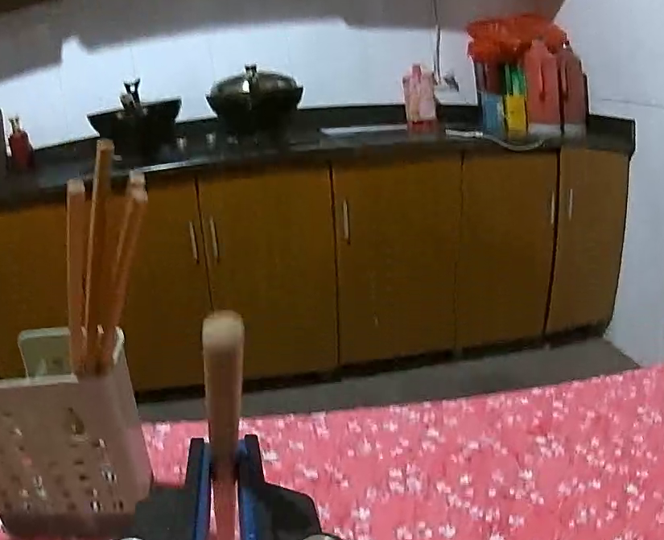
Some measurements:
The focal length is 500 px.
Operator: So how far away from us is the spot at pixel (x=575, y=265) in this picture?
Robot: about 168.0cm
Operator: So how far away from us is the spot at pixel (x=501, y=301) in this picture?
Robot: about 165.6cm
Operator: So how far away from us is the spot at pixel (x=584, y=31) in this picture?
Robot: about 168.5cm
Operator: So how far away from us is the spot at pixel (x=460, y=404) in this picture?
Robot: about 46.4cm
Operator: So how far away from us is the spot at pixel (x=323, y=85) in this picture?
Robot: about 185.8cm
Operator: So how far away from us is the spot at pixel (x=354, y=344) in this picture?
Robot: about 159.5cm
